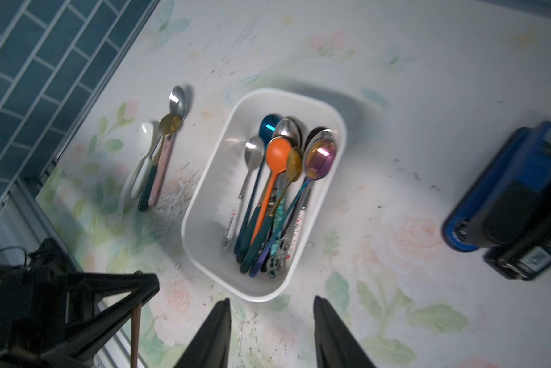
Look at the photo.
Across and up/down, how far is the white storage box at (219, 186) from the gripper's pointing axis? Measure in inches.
It's 3.0 in left and 2.5 in down in the gripper's frame.
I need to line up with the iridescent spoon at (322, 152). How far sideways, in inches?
It comes to 3.0 in right.
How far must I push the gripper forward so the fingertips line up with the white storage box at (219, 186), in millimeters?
I'd say 240 mm.
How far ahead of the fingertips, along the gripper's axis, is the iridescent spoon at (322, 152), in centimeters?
21.0 cm more.
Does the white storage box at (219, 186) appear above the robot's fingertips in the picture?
Yes.
